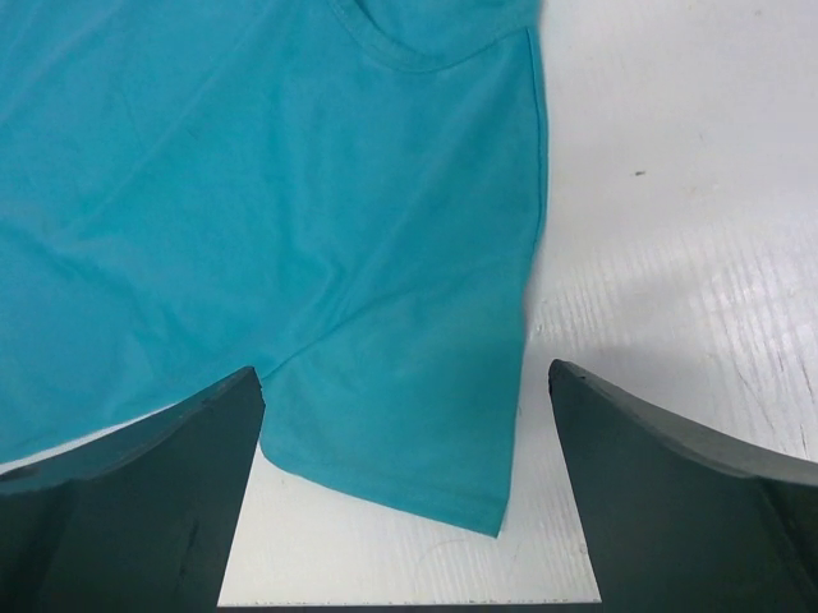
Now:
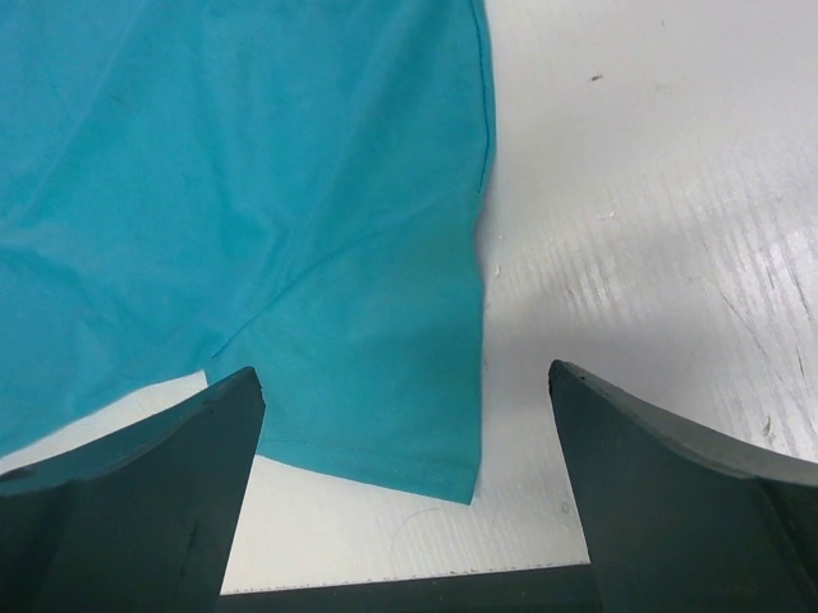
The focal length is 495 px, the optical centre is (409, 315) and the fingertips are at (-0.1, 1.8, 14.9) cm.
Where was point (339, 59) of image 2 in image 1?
[409, 127]
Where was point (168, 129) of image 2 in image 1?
[238, 166]
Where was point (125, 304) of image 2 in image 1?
[177, 321]
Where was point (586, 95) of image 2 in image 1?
[629, 186]
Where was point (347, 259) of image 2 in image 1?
[401, 304]
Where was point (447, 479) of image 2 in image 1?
[475, 512]
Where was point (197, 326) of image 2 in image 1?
[247, 349]
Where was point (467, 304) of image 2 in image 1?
[509, 355]
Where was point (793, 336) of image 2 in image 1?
[797, 414]
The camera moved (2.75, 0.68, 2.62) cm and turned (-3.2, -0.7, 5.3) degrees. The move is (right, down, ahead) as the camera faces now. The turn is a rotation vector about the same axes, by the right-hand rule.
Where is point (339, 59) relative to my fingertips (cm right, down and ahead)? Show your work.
Match in image 1: (409, 127)
Lens distortion: small
Corrected for the turn = (409, 127) rotated by (3.2, 0.7, -5.3) degrees = (396, 95)
Shift in x = 396 - 339 = 57 px
Pixels from centre = 396 - 409 = -13 px
Depth = (focal length · move right - pixels from centre · move ahead) / shift = (495 · 2.75 - (-13) · 2.62) / 57 = (1361.25 - (-34.06)) / 57 = 1395.31 / 57 = 24.5 cm
Right of the camera ≈ -3.5 cm
Down from the camera ≈ -12.9 cm
Offset = (right, down, depth) - fingertips = (-3.5, -12.9, 24.5) - (-0.1, 1.8, 14.9) = (-3.4, -14.7, 9.6) cm
If I closed now, would that point be between the fingertips? no
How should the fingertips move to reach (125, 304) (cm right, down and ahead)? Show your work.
Match in image 1: (177, 321)
Lens distortion: small
Corrected for the turn = (177, 321) rotated by (3.2, 0.7, -5.3) degrees = (185, 314)
Shift in x = 185 - 125 = 60 px
Pixels from centre = 185 - 409 = -224 px
Depth = (focal length · move right - pixels from centre · move ahead) / shift = (495 · 2.75 - (-224) · 2.62) / 60 = (1361.25 - (-586.88)) / 60 = 1948.13 / 60 = 32.5 cm
Right of the camera ≈ -18.8 cm
Down from the camera ≈ -0.7 cm
Offset = (right, down, depth) - fingertips = (-18.8, -0.7, 32.5) - (-0.1, 1.8, 14.9) = (-18.7, -2.5, 17.6) cm
If I closed now, would that point be between the fingertips? no
